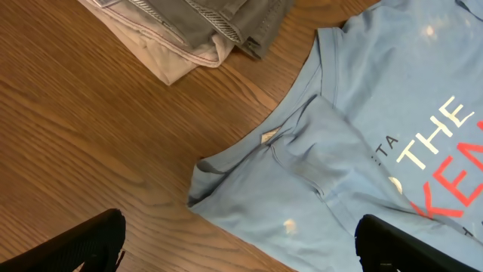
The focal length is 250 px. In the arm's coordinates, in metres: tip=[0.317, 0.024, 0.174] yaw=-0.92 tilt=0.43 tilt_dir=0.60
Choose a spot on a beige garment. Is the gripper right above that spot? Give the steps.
Beige garment: at (153, 42)
Going straight down, the gripper lands at: (237, 161)
Offset right in the image ≈ -0.087 m
Offset up in the image ≈ 0.122 m
Image right, in the arm's axes = (cos(yaw), sin(yaw)) = (cos(-0.92), sin(-0.92)) = (0.606, -0.796)
Image up, in the arm's axes = (-sin(yaw), cos(yaw)) = (0.796, 0.606)
Move = offset right × image right + offset up × image up = -0.087 × (0.606, -0.796) + 0.122 × (0.796, 0.606) = (0.044, 0.143) m
Target = tip + move = (0.317, 0.024) + (0.044, 0.143) = (0.361, 0.167) m
Length of the move = √(0.044² + 0.143²) = 0.150 m
Lined up (within 0.02 m)? 0.150 ≥ 0.02, so no
